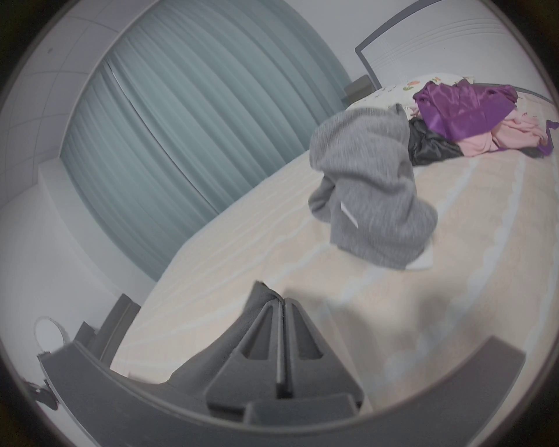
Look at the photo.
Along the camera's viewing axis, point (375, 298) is 11 centimetres out.
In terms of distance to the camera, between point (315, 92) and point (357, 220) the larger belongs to point (315, 92).
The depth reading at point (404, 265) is 10 centimetres.
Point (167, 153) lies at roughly 110 centimetres from the camera.
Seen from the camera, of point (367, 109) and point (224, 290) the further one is point (224, 290).
